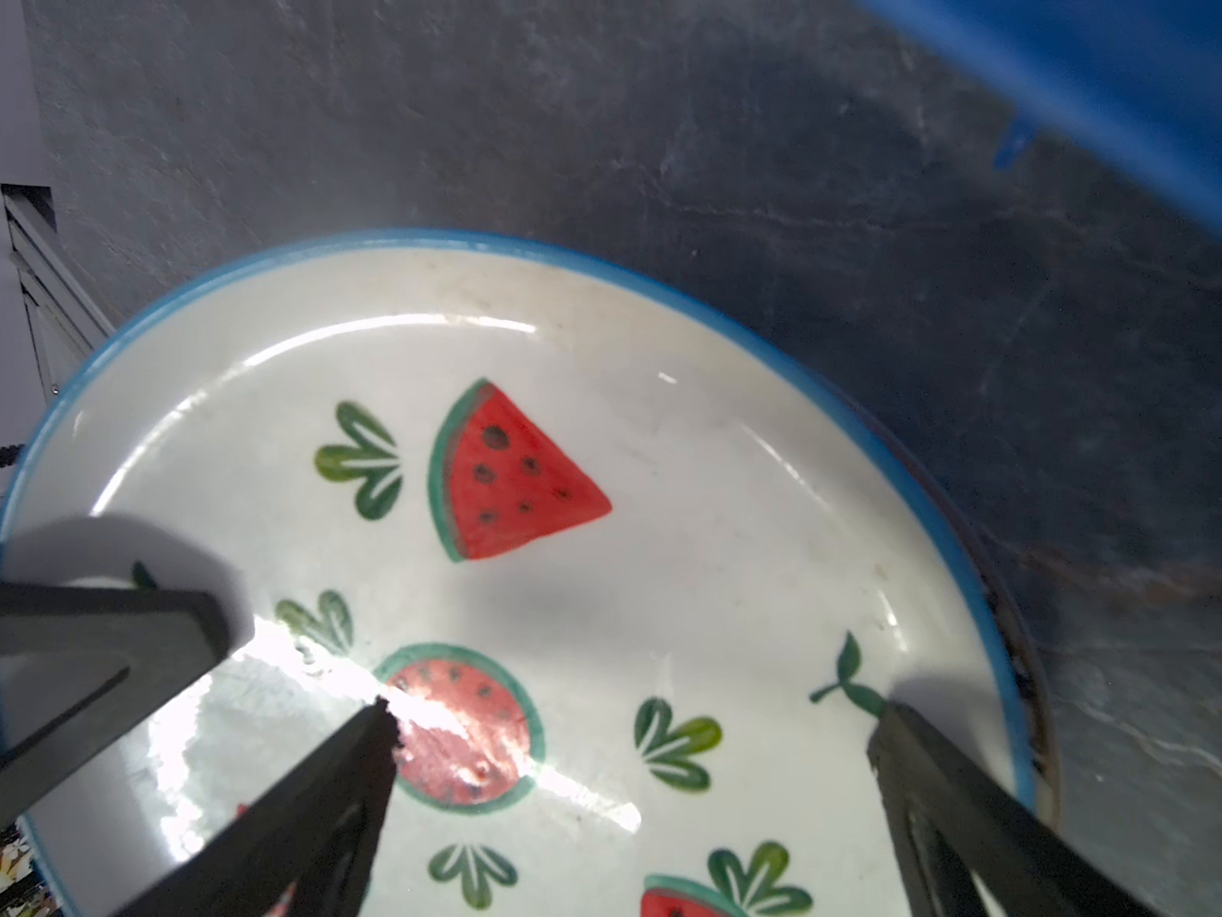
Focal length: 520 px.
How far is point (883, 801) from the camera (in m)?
0.092
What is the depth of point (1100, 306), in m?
0.090
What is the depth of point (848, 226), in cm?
10.6
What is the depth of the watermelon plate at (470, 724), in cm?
11.2
